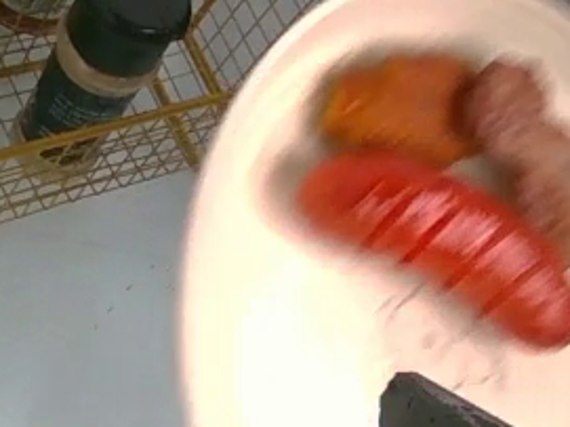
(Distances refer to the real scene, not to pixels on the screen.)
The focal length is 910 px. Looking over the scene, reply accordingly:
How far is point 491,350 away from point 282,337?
0.254 feet

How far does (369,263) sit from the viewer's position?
255mm

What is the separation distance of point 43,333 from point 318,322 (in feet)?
0.636

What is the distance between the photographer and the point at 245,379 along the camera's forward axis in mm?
220

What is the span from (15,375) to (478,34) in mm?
231

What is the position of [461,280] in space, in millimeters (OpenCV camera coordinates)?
(47, 19, 261)

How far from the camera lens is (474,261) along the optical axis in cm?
25.7

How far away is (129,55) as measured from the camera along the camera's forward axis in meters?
0.318

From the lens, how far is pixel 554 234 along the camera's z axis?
0.285 m

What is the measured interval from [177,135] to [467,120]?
225 millimetres

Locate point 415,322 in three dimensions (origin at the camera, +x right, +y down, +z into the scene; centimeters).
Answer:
(3.5, 3.1, 26.2)

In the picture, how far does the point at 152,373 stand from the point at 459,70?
21.1 centimetres

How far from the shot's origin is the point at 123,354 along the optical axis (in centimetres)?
41.1

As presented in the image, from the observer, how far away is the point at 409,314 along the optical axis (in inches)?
10.29

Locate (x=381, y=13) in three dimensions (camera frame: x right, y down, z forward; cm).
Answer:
(2.4, -5.3, 25.7)

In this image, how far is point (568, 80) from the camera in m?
0.298

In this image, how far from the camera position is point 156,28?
31.3cm

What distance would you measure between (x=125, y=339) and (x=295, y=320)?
0.650ft
